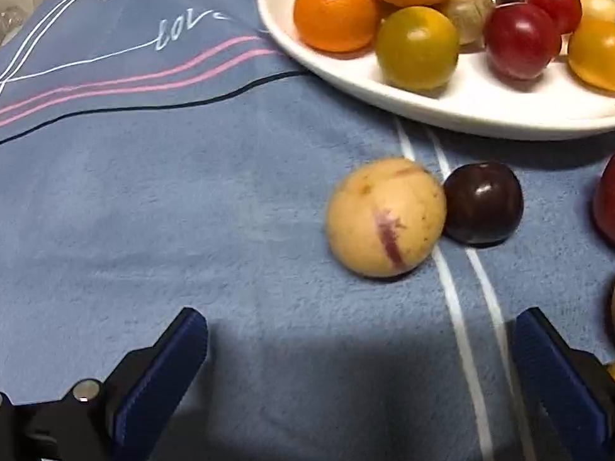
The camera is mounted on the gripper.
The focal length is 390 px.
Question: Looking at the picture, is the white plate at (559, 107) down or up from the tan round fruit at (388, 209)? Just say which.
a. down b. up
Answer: b

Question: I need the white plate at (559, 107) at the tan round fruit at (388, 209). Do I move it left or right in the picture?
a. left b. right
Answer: a

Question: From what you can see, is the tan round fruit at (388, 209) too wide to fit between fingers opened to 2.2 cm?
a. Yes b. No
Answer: a

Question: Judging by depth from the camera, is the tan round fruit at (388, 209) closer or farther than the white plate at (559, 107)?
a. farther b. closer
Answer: b

